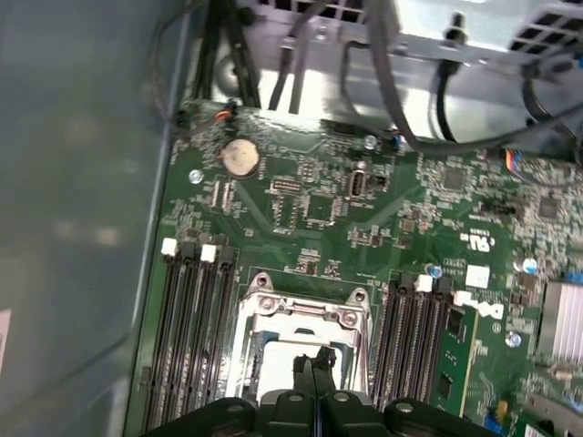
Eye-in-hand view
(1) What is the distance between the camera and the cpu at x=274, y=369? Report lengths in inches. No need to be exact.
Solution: 8 in from the camera.
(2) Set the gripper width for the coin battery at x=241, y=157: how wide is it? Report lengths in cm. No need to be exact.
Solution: Just about 2 cm.
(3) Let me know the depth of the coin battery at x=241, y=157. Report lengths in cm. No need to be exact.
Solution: Depth: 20 cm.
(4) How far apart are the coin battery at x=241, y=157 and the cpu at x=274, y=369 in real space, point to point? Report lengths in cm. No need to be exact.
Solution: Just about 12 cm.
